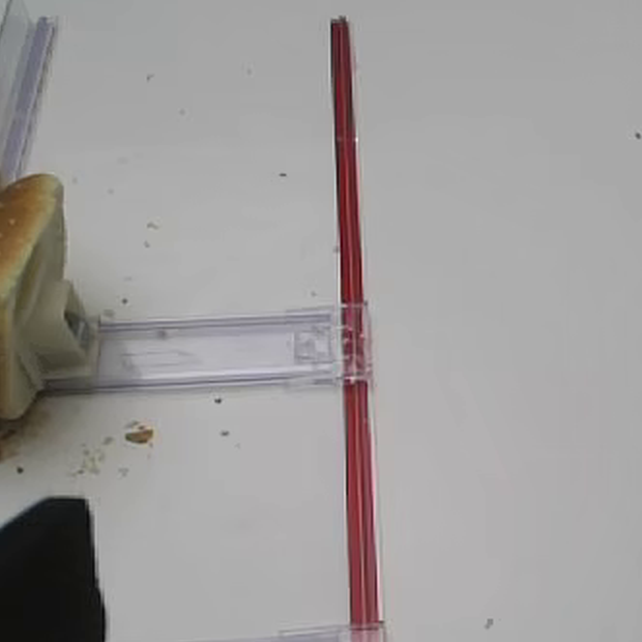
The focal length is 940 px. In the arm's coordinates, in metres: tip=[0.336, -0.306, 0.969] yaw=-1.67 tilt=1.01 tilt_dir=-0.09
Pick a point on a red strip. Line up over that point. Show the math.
Red strip: pixel (358, 445)
Going straight down, the gripper lands: below the picture
Gap right in the picture ≈ -0.030 m
Gap up in the picture ≈ 0.138 m
Picture right, in the arm's axes = (cos(yaw), sin(yaw)) = (cos(-1.67), sin(-1.67)) = (-0.099, -0.995)
Picture up, in the arm's axes = (-sin(yaw), cos(yaw)) = (0.995, -0.099)
Move = gap right × picture right + gap up × picture up = -0.030 × (-0.099, -0.995) + 0.138 × (0.995, -0.099) = (0.140, 0.016) m
New position = tip + move = (0.336, -0.306) + (0.140, 0.016) = (0.476, -0.290) m
Distance to move = √(0.140² + 0.016²) = 0.141 m
Lined up before moving (within 0.02 m)? 0.141 ≥ 0.02, so no
